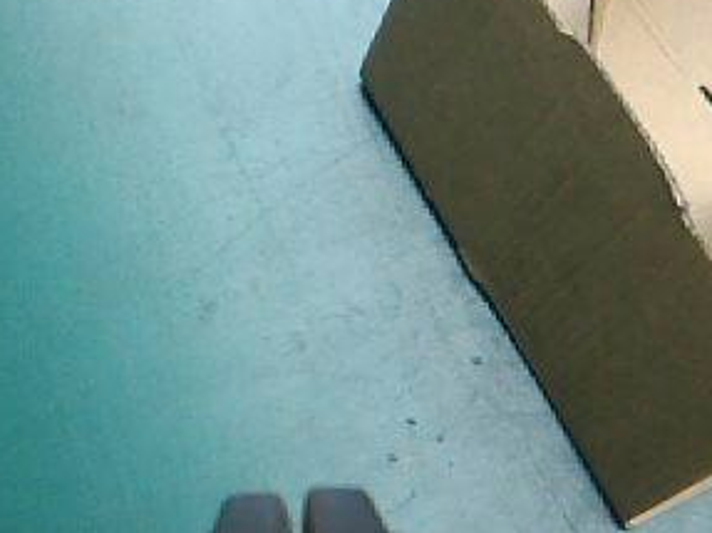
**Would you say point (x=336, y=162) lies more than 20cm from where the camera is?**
Yes.

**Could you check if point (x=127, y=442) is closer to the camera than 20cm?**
No.

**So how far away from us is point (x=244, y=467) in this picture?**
39.1cm.

